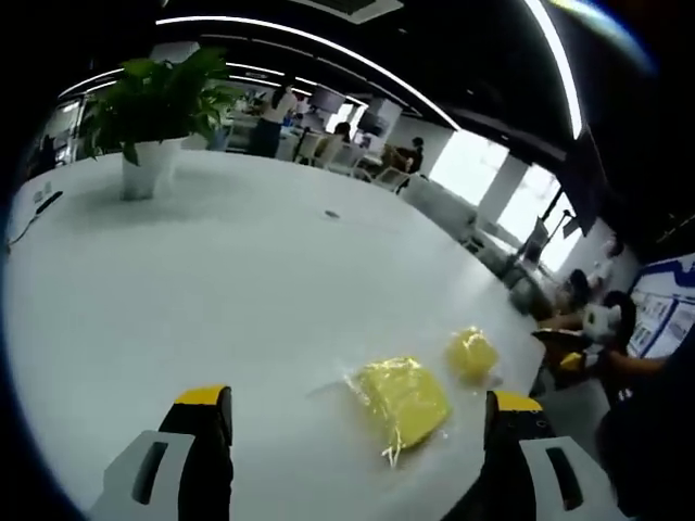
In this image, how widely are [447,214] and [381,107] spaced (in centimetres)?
553.5

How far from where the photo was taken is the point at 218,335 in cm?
19.7

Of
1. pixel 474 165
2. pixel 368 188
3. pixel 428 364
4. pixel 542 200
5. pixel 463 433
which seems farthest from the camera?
pixel 474 165

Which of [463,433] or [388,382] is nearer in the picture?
[388,382]

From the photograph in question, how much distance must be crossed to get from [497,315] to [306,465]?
23.15 inches

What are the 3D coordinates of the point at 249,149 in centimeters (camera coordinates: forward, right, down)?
(213.5, -128.6, -156.4)

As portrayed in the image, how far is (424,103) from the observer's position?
409.9 cm

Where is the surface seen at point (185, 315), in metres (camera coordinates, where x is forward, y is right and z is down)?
(0.191, -0.184, 0.034)

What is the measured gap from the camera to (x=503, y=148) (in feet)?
11.817

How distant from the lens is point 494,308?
0.570 meters

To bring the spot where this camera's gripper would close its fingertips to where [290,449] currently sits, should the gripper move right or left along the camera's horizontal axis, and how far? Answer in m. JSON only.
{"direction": "left", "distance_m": 0.053}

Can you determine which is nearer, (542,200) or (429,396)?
(429,396)

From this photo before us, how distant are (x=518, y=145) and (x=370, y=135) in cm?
304.1

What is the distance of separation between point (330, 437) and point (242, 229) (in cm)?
34.6

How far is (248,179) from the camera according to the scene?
55.0 centimetres

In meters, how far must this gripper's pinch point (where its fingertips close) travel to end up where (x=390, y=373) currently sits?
0.094

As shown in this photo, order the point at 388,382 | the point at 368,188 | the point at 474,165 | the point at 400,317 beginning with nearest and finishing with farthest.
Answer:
the point at 388,382 < the point at 400,317 < the point at 368,188 < the point at 474,165

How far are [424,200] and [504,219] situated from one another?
376.2cm

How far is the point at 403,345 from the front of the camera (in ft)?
0.999

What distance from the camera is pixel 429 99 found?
11.326 ft

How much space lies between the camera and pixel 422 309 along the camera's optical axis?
40.0 centimetres

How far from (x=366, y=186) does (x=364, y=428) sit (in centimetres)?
112.9

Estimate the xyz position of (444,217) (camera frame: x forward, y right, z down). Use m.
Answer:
(1.146, 0.461, -0.351)

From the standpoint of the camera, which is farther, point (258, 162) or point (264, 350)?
point (258, 162)

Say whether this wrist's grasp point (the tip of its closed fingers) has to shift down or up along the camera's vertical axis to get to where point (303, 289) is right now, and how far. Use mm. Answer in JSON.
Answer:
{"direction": "up", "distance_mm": 42}

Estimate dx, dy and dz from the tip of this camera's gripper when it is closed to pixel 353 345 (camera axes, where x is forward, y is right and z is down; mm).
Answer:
(145, -4, 25)

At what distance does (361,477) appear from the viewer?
0.477 feet
